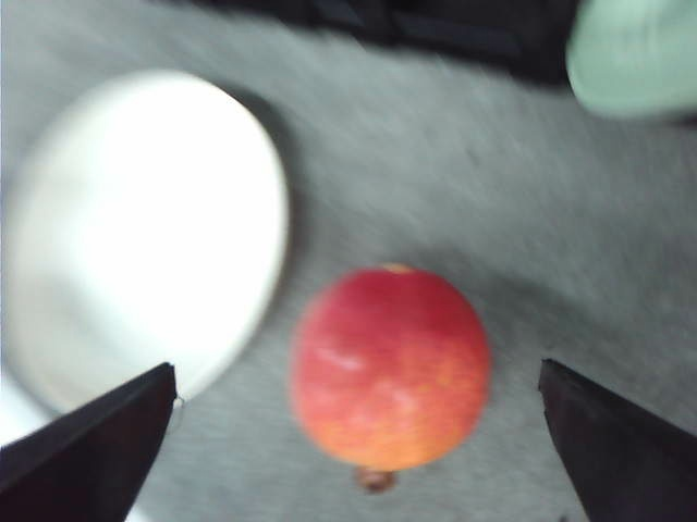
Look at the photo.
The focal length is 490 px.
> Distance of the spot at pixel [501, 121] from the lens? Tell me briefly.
Maybe 24.3 centimetres.
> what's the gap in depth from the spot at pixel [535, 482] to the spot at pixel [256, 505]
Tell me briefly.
Approximately 4.4 centimetres.
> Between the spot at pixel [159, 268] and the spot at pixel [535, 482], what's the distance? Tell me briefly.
Around 23.2 centimetres.
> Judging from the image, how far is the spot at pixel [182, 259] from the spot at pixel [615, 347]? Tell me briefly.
Straight line: 23.2 centimetres.
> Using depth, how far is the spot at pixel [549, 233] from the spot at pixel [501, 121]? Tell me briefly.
I'd say 6.1 centimetres.
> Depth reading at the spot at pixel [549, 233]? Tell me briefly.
22.5 centimetres from the camera.
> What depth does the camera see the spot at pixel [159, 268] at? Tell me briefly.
The spot at pixel [159, 268] sits about 29.8 centimetres away.
